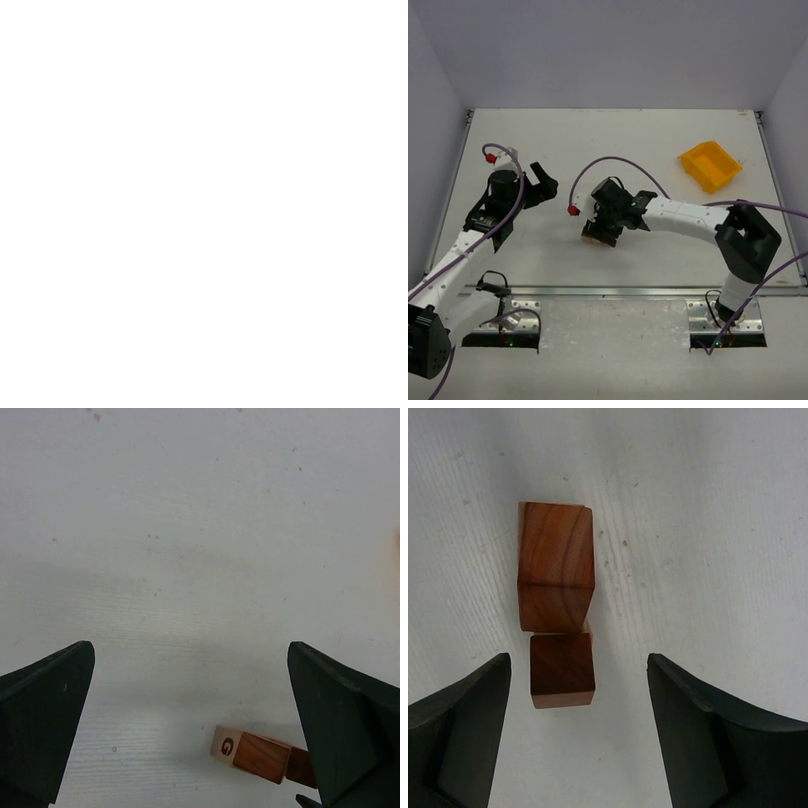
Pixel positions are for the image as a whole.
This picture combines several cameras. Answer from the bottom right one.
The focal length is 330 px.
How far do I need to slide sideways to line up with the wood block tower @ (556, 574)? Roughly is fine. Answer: Left by 1 centimetre
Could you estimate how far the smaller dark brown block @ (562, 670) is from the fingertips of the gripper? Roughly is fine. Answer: 2 centimetres
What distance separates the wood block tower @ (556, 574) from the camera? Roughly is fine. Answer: 13 centimetres
